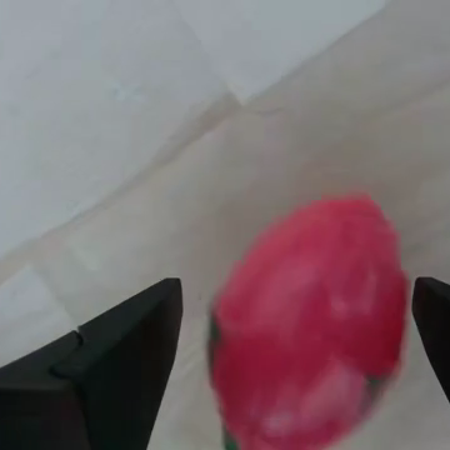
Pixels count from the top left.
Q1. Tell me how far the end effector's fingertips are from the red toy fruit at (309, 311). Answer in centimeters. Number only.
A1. 1.9

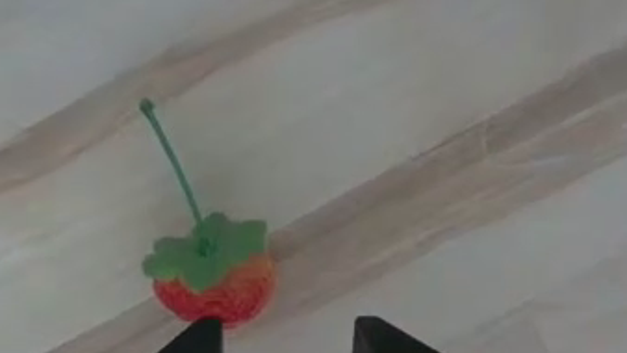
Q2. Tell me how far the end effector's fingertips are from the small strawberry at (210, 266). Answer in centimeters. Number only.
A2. 2.7

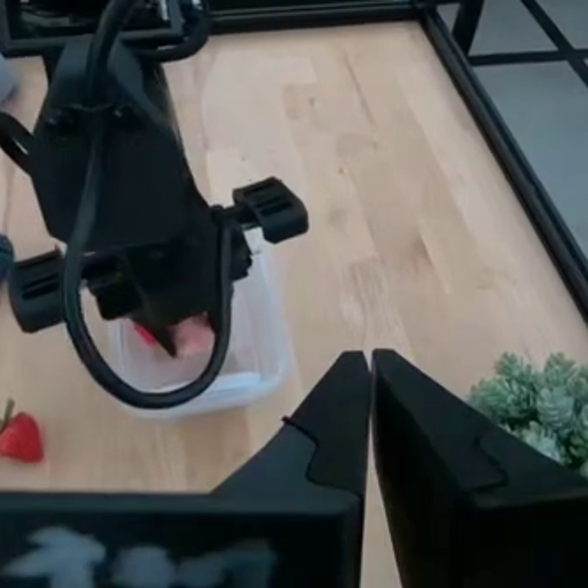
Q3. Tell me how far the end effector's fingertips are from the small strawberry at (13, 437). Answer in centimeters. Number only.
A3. 35.7

